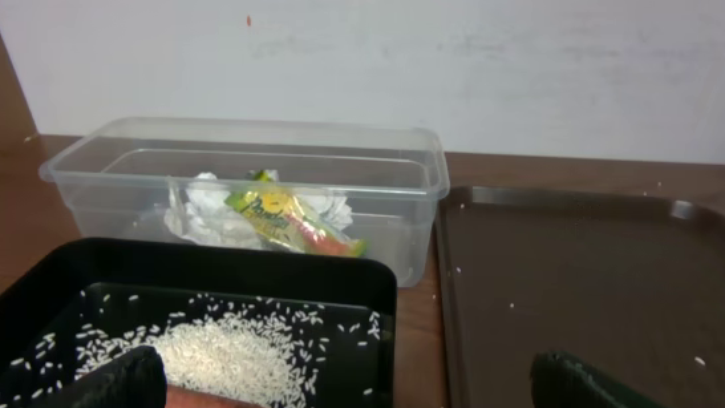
Query: The point at (473,56) or the point at (234,306), which one's closer?
Result: the point at (234,306)
Query: the camera and the point at (561,116) more than 25 centimetres apart? True or false?
Result: true
Query: If I'm looking through this camera, how far away is the point at (424,45), in cm?
Result: ~55.5 centimetres
Query: What depth would a depth sensor at the camera report for the point at (719,263), in cm?
Result: ~39.8 centimetres
Query: Next, the distance between the point at (719,263) and the point at (432,52). (Unit: cm)
Result: ~37.8 centimetres
Query: Checking: how far is the point at (534,201) from my camera right now, in cm?
Result: ~48.8 centimetres
Query: Is the gap between the camera and the point at (432,52) smaller than 30 centimetres? True or false?
Result: false
